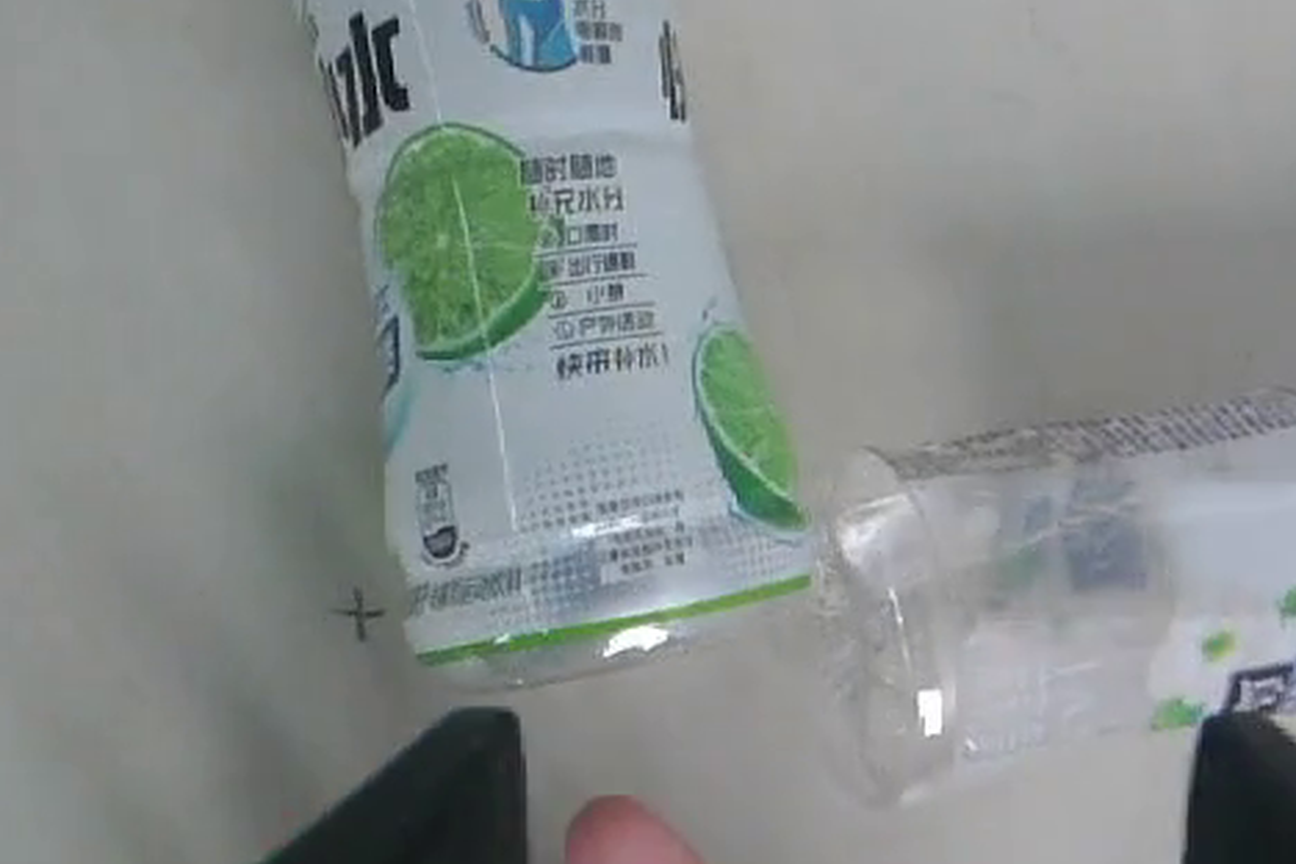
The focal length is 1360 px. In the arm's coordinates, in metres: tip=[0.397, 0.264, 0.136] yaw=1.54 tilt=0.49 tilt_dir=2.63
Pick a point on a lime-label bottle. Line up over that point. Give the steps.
Lime-label bottle: pixel (538, 289)
Going straight down, the gripper lands at: (651, 653)
Gap right in the image ≈ -0.027 m
Gap up in the image ≈ 0.061 m
Image right, in the arm's axes = (cos(yaw), sin(yaw)) = (cos(1.54), sin(1.54)) = (0.031, 1.000)
Image up, in the arm's axes = (-sin(yaw), cos(yaw)) = (-1.000, 0.031)
Move = gap right × image right + gap up × image up = -0.027 × (0.031, 1.000) + 0.061 × (-1.000, 0.031) = (-0.062, -0.025) m
Goal = tip + move = (0.397, 0.264) + (-0.062, -0.025) = (0.335, 0.239) m
Length of the move = √((-0.062)² + (-0.025)²) = 0.067 m
Lined up already (within 0.02 m)? 0.067 ≥ 0.02, so no
